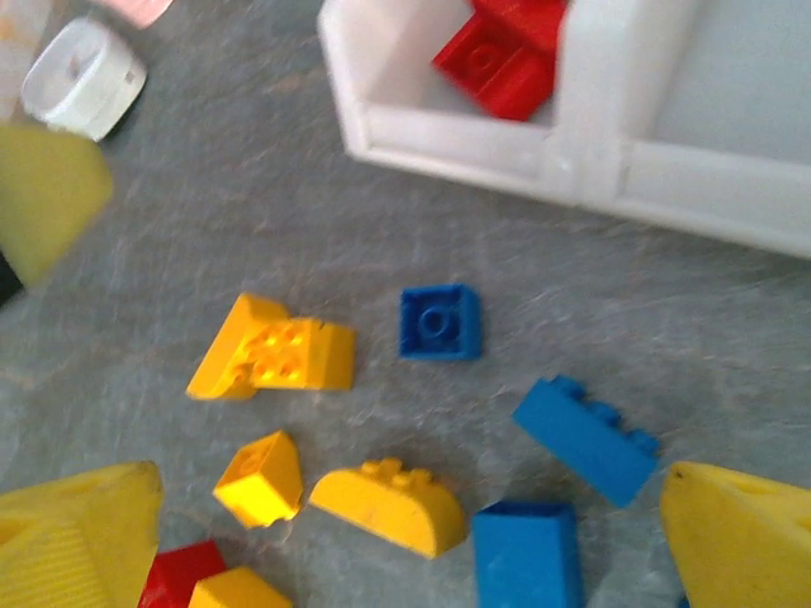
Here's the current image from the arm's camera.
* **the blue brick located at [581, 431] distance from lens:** 173 mm
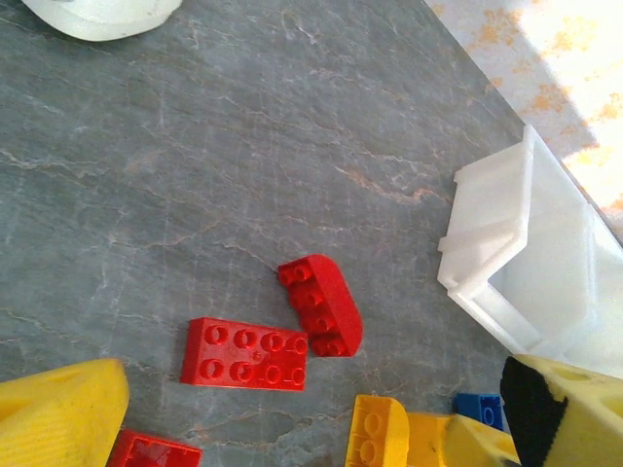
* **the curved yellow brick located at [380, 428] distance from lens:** 227 mm
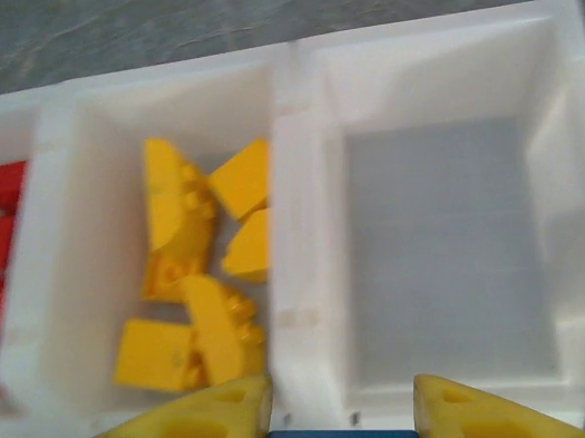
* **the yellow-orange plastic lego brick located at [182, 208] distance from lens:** 218 mm
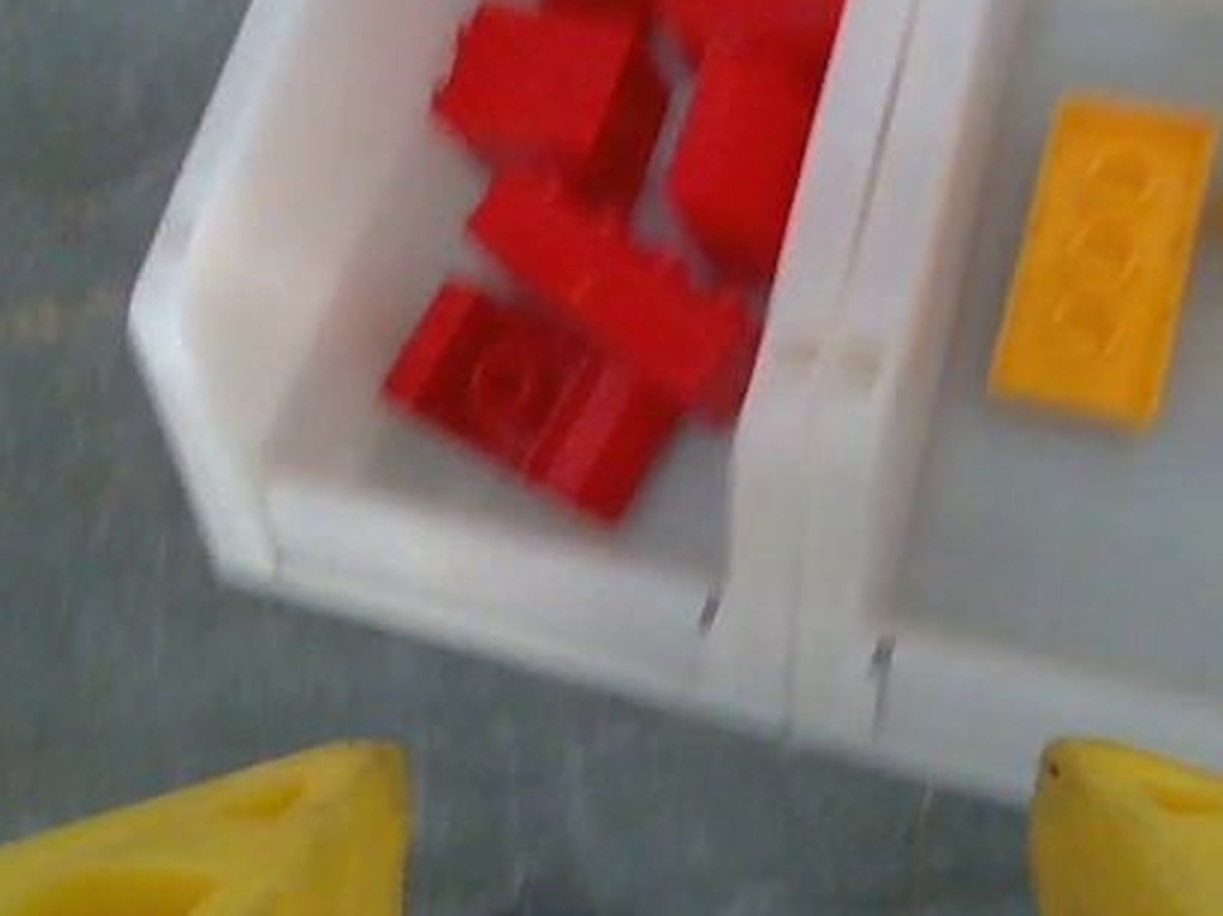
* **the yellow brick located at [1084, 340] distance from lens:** 226 mm
